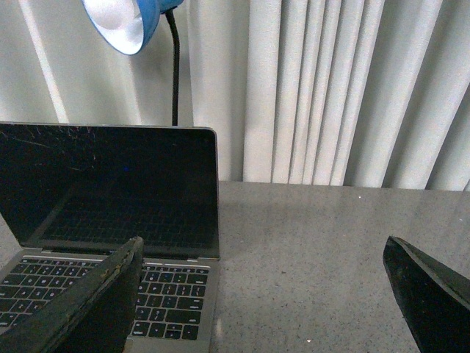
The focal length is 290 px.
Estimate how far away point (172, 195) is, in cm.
36.1
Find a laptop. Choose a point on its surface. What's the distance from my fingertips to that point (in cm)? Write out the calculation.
Where the fingertips would meet: pixel (258, 245), depth: about 10.0 cm
Laptop: pixel (56, 187), depth: about 36.6 cm
Forward = object depth - fingertip depth = 36.6 - 10.0 = 26.6 cm
Right of the fingertips: about -23.4 cm
Down from the fingertips: about -1.3 cm
Total distance = sqrt(forward^2 + right^2 + down^2) = sqrt(26.6^2 + (-23.4)^2 + (-1.3)^2) = 35.5 cm
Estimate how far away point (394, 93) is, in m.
0.518
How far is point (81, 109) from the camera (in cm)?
58.5
